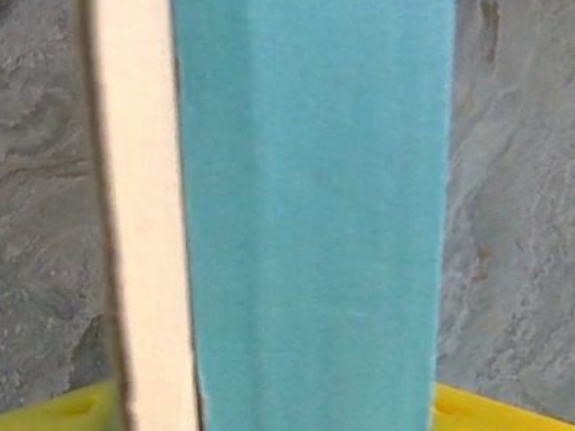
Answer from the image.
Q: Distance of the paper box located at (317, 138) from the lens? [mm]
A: ~55 millimetres.
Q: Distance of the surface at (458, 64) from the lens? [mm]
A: ~201 millimetres.
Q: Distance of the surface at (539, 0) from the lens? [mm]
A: ~195 millimetres.
